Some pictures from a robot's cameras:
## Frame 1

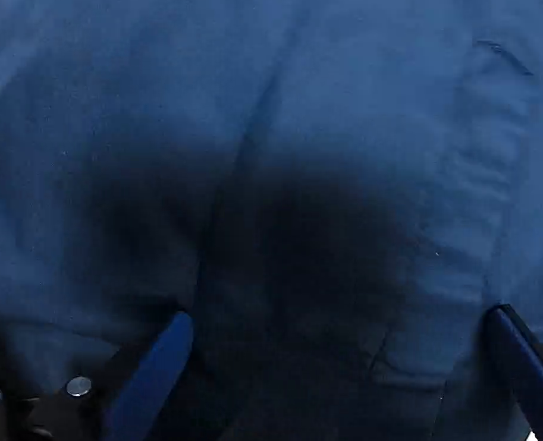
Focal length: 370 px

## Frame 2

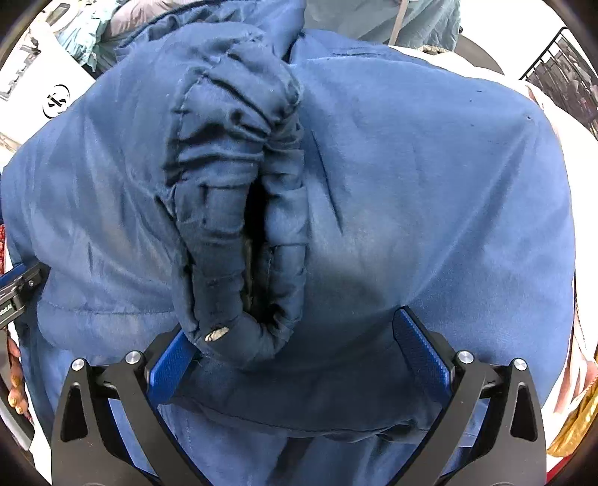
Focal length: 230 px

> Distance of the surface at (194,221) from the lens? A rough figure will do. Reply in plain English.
I'd say 7cm.
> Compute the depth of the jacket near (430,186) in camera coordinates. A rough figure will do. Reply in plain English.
It's roughly 11cm from the lens.
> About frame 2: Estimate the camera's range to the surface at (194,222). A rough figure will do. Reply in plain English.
Somewhere near 7cm.
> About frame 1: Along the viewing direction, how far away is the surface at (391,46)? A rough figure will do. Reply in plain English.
10cm, roughly.
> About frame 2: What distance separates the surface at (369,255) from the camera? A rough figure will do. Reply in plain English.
Depth: 11cm.
